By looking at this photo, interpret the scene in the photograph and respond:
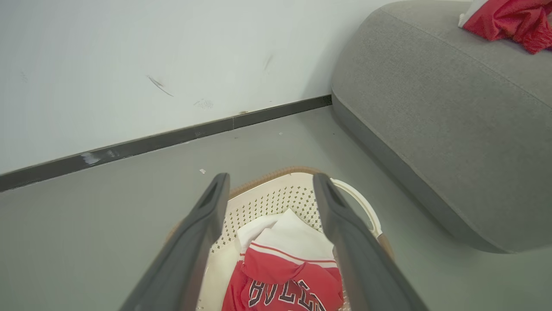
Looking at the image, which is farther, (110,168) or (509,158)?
(110,168)

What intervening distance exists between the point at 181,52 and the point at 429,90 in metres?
0.48

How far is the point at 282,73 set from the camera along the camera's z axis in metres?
0.57

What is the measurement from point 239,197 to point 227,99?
308mm

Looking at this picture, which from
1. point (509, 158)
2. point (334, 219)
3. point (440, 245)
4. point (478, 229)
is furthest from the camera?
point (440, 245)

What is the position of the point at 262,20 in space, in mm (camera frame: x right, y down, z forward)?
(-26, -266, 441)

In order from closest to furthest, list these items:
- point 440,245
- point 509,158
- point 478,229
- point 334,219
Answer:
1. point 334,219
2. point 509,158
3. point 478,229
4. point 440,245

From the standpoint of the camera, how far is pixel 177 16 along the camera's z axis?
368 millimetres

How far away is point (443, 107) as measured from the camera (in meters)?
0.37

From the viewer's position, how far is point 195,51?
0.43m

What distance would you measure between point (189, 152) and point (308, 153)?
319mm

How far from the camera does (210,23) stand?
0.40 m

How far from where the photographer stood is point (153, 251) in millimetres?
387

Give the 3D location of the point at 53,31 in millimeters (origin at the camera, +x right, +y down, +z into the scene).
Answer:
(-339, -177, 301)

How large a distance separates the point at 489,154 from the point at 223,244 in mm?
479

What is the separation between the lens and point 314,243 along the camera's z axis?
39.7cm

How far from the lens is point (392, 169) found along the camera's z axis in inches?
21.30

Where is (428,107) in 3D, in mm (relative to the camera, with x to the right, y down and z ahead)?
(288, -75, 392)

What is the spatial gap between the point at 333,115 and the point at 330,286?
526 millimetres

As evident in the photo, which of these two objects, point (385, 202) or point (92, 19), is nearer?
point (92, 19)

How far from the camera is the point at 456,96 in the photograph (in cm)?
35.2

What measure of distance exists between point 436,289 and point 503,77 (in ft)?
1.34

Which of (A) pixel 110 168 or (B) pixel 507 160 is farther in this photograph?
(A) pixel 110 168
